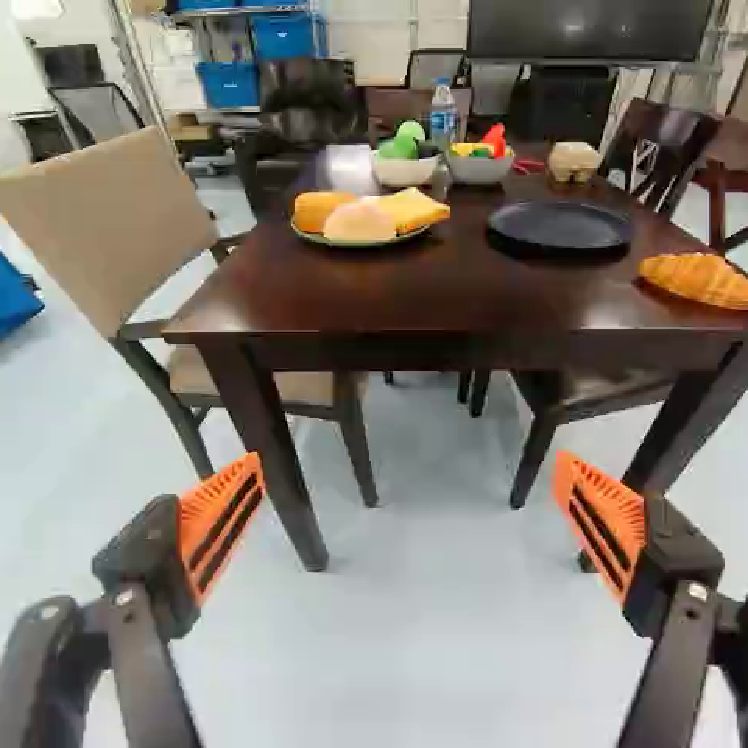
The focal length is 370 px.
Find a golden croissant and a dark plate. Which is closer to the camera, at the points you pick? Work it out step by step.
Golden croissant: pixel (700, 276), depth ≈ 45.9 cm
Dark plate: pixel (566, 229), depth ≈ 66.7 cm
Depths: 45.9 < 66.7
Closer: golden croissant
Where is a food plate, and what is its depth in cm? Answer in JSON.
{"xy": [416, 232], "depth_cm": 63.4}
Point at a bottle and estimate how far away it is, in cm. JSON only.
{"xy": [444, 108], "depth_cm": 89.2}
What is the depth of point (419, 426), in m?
1.26
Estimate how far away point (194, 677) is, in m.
0.73
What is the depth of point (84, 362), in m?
1.50
